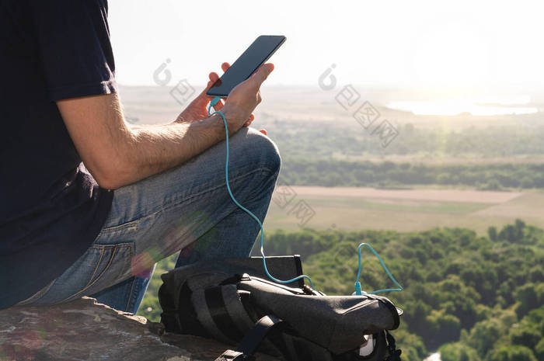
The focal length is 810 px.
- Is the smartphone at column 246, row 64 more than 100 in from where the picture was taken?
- No
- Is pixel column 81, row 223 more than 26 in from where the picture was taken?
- Yes
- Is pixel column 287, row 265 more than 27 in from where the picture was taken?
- Yes
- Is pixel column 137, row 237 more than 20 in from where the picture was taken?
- Yes
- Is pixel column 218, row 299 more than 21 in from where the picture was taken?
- Yes
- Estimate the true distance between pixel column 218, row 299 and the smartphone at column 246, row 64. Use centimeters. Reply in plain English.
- Pixel column 218, row 299 and the smartphone at column 246, row 64 are 47.7 cm apart.
